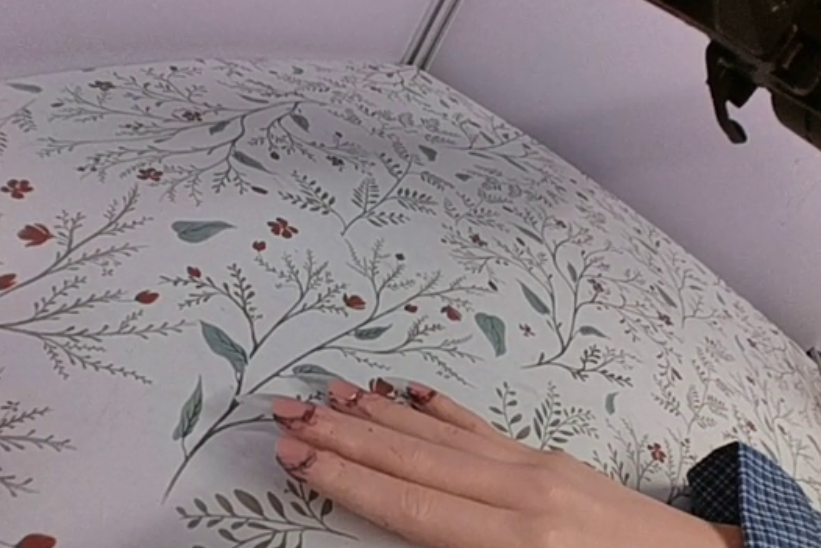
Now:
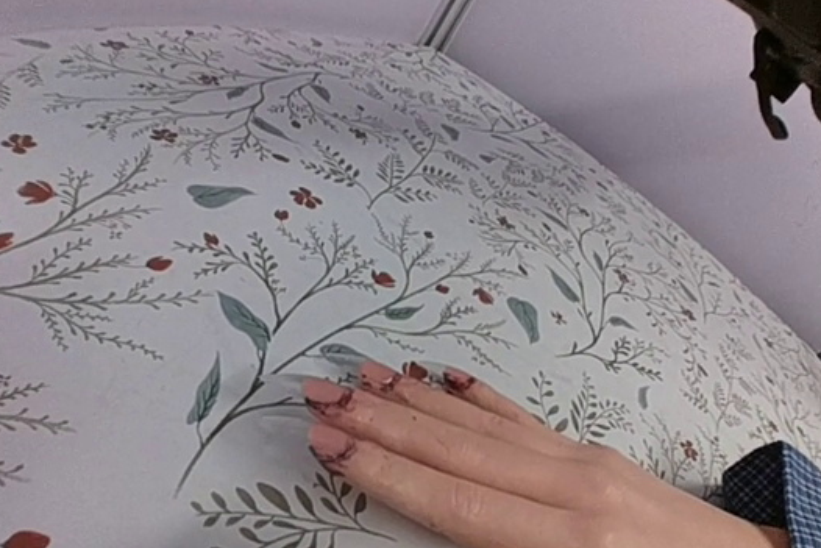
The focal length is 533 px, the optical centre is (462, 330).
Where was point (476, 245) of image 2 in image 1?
[447, 264]
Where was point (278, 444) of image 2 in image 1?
[253, 455]
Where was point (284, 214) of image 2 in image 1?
[262, 245]
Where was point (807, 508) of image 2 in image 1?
[764, 505]
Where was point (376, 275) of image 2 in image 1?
[348, 298]
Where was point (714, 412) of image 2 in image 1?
[686, 415]
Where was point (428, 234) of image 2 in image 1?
[399, 256]
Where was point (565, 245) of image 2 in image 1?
[539, 259]
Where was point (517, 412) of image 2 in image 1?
[475, 422]
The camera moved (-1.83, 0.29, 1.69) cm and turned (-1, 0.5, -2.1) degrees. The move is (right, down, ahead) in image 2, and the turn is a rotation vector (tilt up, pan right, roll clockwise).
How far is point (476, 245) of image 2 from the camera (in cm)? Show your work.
Match in image 1: (447, 264)
Lens distortion: small
Without the rotation = (447, 264) rotated by (1, -0.5, 2.1) degrees = (445, 254)
Parallax in x = 445 - 476 = -31 px
Pixels from centre = 445 - 462 = -17 px
Depth = (focal length * move right - pixels from centre * move ahead) / parallax = (533 * (-1.83) - (-17) * 1.69) / (-31) = (-975.39 - (-28.73)) / (-31) = -946.66 / (-31) = 30.5 cm
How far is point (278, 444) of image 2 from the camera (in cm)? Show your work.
Match in image 1: (253, 455)
Lens distortion: too large to triangulate
Estimated depth: about 14.8 cm
